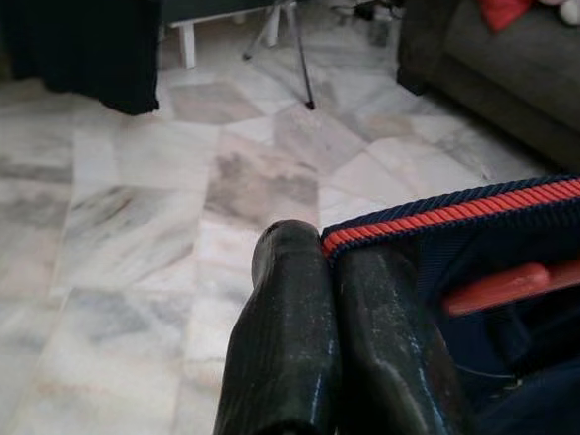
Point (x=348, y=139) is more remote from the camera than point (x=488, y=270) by 113 cm.
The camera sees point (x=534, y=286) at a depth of 10 cm.
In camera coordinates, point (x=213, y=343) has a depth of 79 cm.
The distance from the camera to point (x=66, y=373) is 72 cm.
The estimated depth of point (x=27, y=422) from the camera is 67 cm.
